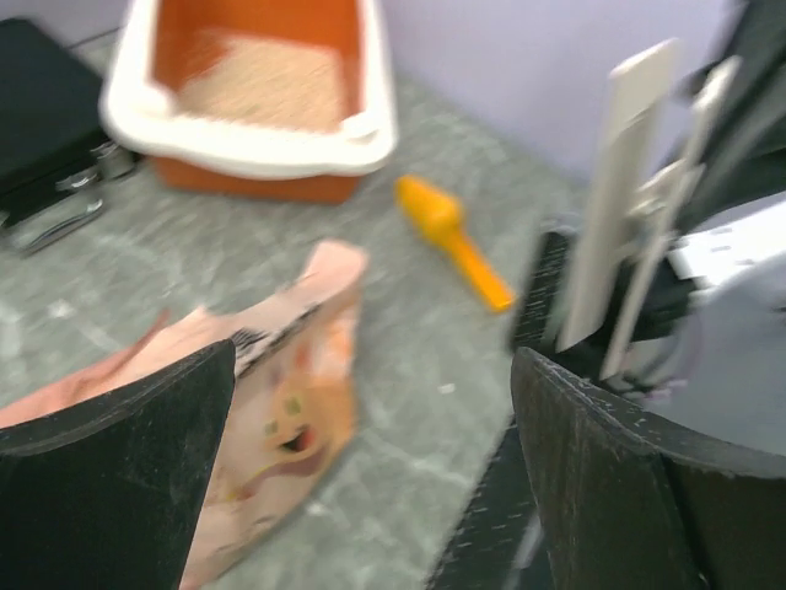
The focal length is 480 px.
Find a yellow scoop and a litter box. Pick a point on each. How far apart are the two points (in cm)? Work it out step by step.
Yellow scoop: pixel (435, 212), depth ≈ 58.7 cm
Litter box: pixel (198, 150), depth ≈ 45.1 cm
Offset in the image plane ≈ 23.8 cm
Depth offset = 58.7 - 45.1 = 13.6 cm
Distance = √(offset in the image plane² + depth offset²) = √(23.8² + 13.6²) = 27.4 cm
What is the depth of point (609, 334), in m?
0.540
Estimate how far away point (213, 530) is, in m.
0.311
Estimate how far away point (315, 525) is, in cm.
41.1
